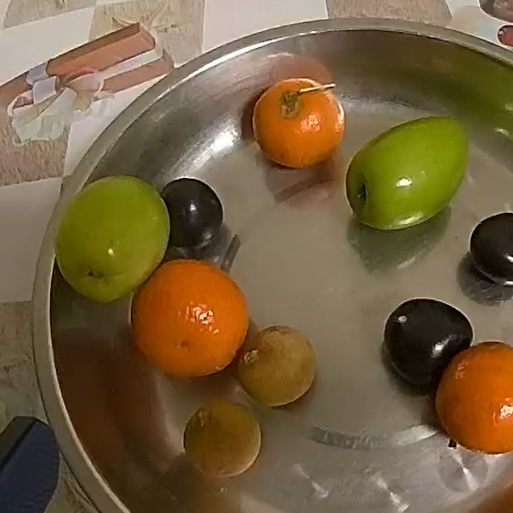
Is the green fruit near 406,173 closer to the left or right edge of the photo?

Right.

If you cut the picture in two and binned the half without the green fruit near 406,173, which half, left or right, did you bin?

Left.

